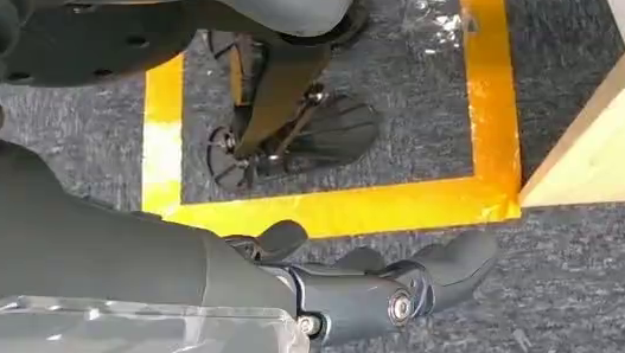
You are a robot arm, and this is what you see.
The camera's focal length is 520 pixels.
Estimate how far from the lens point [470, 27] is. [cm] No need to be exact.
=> 70cm
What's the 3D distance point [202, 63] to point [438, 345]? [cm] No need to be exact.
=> 53cm
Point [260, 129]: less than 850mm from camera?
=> yes
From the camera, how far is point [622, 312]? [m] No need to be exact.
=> 0.59m
